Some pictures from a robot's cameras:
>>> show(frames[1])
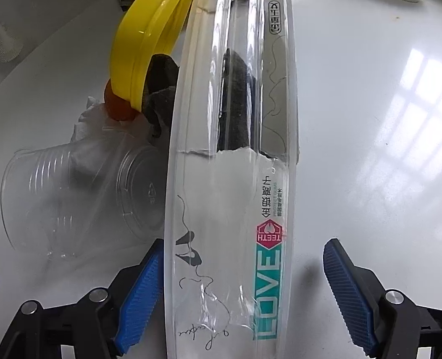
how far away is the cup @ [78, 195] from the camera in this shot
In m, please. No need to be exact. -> 0.17m
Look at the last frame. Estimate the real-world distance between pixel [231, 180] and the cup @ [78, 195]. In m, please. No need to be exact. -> 0.13m
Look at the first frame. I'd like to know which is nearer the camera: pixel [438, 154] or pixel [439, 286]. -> pixel [439, 286]
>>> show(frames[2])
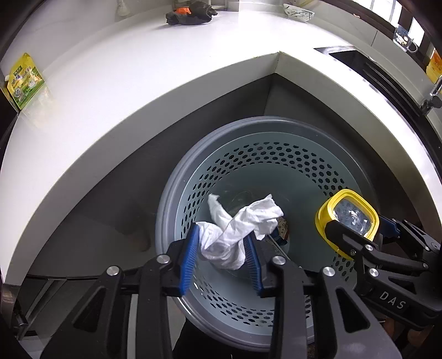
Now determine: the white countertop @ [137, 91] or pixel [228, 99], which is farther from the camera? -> pixel [228, 99]
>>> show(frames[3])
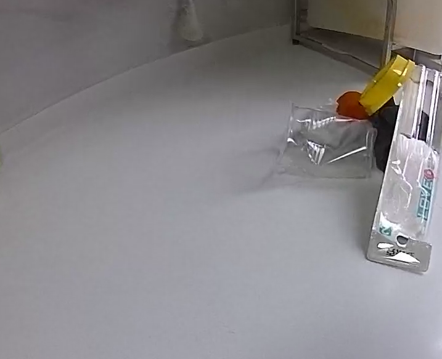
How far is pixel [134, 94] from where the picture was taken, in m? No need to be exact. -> 0.57m
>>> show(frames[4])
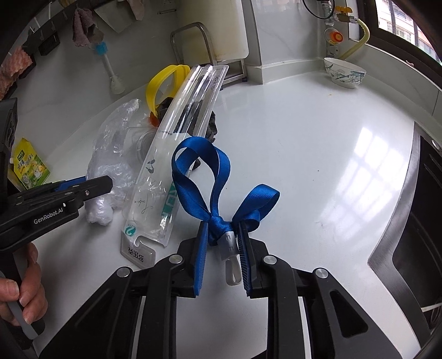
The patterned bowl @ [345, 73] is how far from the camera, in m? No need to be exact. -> 0.24m
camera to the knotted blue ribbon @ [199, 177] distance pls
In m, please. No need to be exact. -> 0.18m
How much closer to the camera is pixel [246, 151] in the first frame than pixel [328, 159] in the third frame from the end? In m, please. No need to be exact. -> 0.09m
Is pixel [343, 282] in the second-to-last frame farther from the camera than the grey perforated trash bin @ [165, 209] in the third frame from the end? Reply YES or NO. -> YES
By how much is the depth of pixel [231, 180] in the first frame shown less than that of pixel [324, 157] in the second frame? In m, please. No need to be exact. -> 0.10m
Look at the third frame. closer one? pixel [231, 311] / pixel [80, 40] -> pixel [231, 311]
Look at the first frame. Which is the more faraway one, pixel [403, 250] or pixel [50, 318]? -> pixel [403, 250]
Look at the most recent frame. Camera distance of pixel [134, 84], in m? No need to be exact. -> 0.38m
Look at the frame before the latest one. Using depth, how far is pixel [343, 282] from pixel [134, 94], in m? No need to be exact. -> 0.44m
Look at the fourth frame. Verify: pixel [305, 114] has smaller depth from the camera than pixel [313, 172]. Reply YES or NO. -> NO
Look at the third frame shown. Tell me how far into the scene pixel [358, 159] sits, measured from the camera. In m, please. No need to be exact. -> 0.37m
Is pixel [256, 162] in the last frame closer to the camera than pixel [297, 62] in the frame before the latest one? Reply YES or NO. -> YES
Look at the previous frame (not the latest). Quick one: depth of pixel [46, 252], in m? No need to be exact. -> 0.34m
